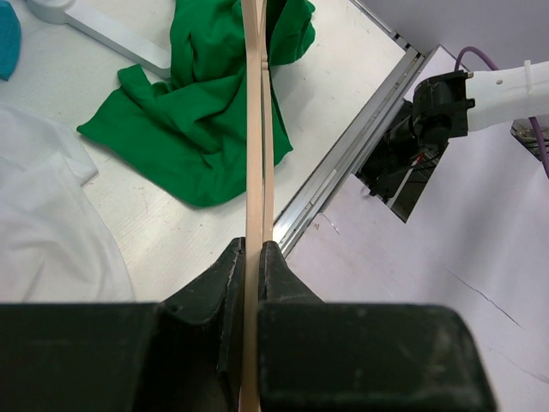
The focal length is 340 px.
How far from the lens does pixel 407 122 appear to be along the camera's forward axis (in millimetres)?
512

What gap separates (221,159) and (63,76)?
22.7 centimetres

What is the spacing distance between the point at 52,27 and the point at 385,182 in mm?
526

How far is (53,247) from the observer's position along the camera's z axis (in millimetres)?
356

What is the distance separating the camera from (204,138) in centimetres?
43.7

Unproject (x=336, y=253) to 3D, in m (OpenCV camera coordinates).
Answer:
(0.098, 0.064, 0.482)

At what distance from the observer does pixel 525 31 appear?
0.599 meters

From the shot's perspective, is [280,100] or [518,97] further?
[280,100]

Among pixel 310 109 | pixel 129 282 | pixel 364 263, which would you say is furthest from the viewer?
pixel 310 109

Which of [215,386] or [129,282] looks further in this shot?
[129,282]

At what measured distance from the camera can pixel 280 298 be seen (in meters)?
0.082

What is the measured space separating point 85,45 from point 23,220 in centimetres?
25.4

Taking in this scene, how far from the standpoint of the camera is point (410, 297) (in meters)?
0.506

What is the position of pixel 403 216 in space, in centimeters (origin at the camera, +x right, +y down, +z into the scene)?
(22.0, 1.2, 54.6)

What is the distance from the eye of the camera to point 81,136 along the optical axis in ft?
1.360

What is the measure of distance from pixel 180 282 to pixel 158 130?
0.648 ft

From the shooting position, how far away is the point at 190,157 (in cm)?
44.3
